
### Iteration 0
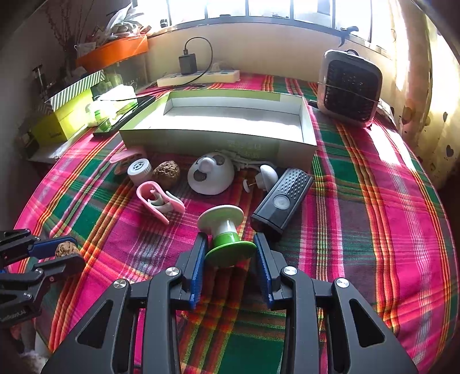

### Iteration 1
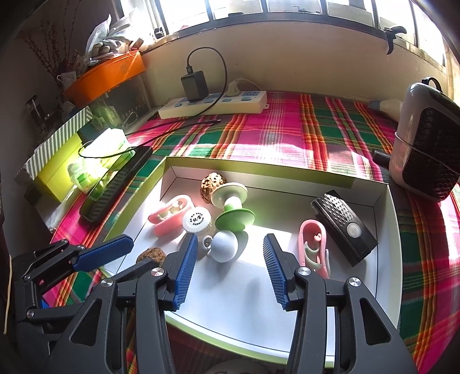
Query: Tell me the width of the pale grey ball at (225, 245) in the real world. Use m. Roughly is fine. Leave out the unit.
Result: 0.02
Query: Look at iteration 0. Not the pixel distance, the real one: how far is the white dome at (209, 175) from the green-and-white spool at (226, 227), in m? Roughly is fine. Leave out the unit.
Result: 0.06
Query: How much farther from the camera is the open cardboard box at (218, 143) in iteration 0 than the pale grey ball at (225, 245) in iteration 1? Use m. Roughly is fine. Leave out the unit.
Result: 0.05
